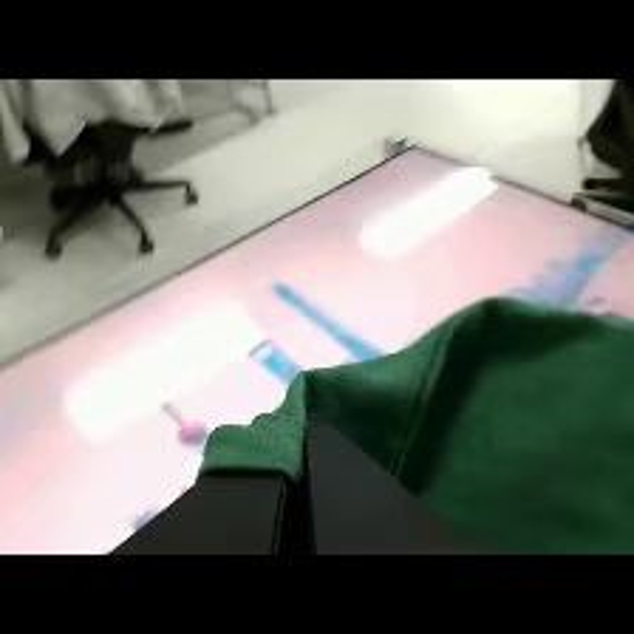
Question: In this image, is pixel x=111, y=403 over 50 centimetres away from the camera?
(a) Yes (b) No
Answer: a

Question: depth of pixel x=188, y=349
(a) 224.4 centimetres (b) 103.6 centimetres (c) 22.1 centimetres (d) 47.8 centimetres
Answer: b

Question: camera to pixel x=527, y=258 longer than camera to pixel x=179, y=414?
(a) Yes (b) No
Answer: a

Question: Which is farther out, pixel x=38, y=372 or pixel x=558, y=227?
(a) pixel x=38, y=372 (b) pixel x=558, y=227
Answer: b

